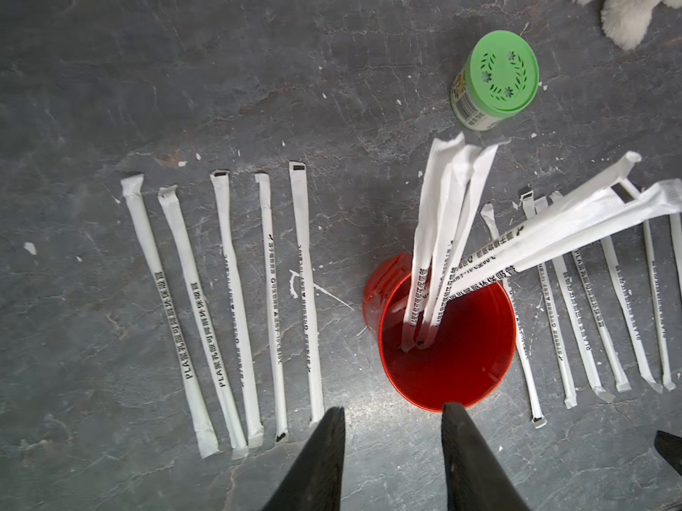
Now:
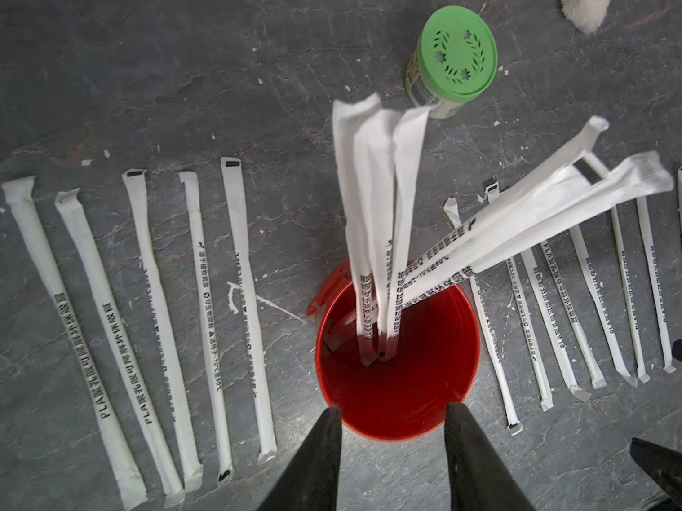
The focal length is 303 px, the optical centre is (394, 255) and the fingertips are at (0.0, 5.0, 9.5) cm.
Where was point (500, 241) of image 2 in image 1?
[542, 246]
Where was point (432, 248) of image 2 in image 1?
[482, 248]
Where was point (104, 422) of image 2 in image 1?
[187, 382]
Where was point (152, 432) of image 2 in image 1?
[225, 394]
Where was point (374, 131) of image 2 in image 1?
[458, 160]
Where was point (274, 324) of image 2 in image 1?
[327, 309]
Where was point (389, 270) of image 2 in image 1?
[445, 265]
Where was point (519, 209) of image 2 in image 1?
[561, 219]
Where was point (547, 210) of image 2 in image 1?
[585, 222]
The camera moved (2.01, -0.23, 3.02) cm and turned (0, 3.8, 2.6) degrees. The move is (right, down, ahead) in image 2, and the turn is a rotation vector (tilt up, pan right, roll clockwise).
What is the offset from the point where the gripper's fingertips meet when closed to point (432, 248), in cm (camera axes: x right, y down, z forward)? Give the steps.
Match in image 1: (482, 248)
Lens distortion: small
With the camera's turn undone = (482, 248) rotated by (0, -3.8, -2.6) degrees = (460, 245)
Disparity in x = 460 - 432 = 28 px
Pixels from centre = 460 - 394 = 66 px
Depth = (focal length × move right - pixels from centre × move ahead) / disparity = (303 × 2.01 - 66 × 3.02) / 28 = (609.03 - 199.32) / 28 = 409.71 / 28 = 14.6 cm
Right of the camera = (x - centre x) × depth / focal length = (432 - 394) × 14.6 / 303 = 1.8 cm
Down from the camera = (y - centre y) × depth / focal length = (248 - 255) × 14.6 / 303 = -0.3 cm
From the fingertips = (right, down, depth) - fingertips = (1.8, -0.3, 14.6) - (0.0, 5.0, 9.5) = (1.8, -5.3, 5.1) cm
Between the fingers? no
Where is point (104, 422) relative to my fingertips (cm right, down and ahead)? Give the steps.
Match in image 1: (187, 382)
Lens distortion: small
With the camera's turn undone = (187, 382) rotated by (0, -3.8, -2.6) degrees = (163, 398)
Disparity in x = 163 - 104 = 59 px
Pixels from centre = 163 - 394 = -231 px
Depth = (focal length × move right - pixels from centre × move ahead) / disparity = (303 × 2.01 - (-231) × 3.02) / 59 = (609.03 - (-697.62)) / 59 = 1306.65 / 59 = 22.1 cm
Right of the camera ≈ -21.3 cm
Down from the camera ≈ 11.4 cm
From the fingertips = (right, down, depth) - fingertips = (-21.3, 11.4, 22.1) - (0.0, 5.0, 9.5) = (-21.3, 6.4, 12.6) cm
Between the fingers? no
